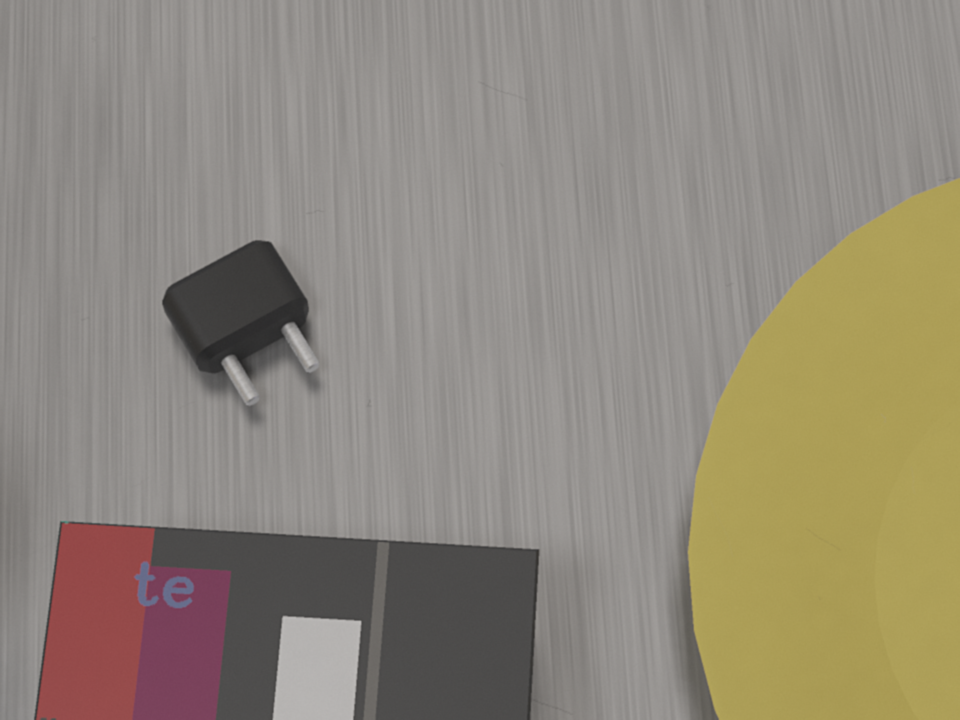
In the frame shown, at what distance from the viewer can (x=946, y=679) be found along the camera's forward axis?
628 millimetres

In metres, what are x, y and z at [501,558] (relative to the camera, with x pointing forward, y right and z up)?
(0.570, 0.005, -0.048)

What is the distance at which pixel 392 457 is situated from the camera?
2.148 feet

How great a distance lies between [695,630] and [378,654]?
0.311 ft

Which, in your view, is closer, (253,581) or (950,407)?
(253,581)

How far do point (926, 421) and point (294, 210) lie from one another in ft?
0.62

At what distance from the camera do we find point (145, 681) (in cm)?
55.9

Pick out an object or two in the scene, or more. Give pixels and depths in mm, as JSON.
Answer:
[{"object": "plug", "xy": [239, 312], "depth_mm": 651}]

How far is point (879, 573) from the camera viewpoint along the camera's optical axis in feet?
2.09

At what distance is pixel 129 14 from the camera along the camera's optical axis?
2.315 ft

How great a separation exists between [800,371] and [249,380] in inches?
5.96

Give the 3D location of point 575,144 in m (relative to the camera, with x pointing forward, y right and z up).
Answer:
(0.690, 0.028, 0.063)

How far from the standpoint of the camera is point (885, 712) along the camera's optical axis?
622mm

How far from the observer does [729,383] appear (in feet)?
2.09

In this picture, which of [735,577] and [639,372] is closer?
[735,577]

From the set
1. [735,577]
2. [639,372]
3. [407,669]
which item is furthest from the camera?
[639,372]

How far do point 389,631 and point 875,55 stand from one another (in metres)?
0.25

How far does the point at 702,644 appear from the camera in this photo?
24.06 inches
